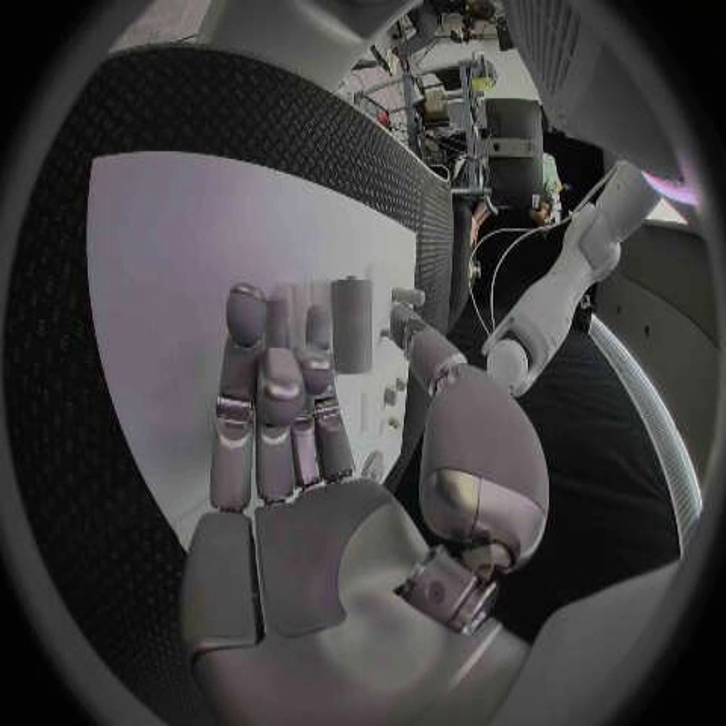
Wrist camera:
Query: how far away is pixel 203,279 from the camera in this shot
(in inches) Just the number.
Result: 3.6
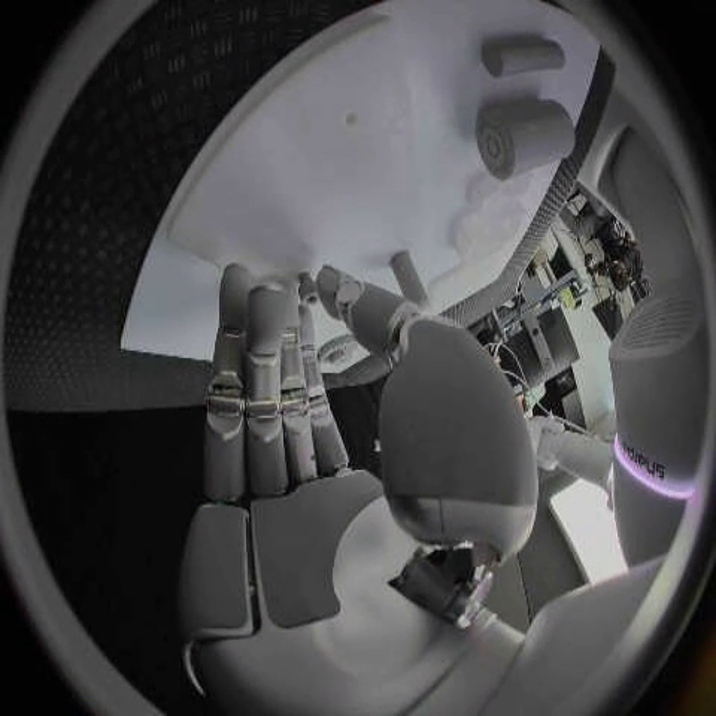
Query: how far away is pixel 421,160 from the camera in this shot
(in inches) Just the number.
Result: 3.4
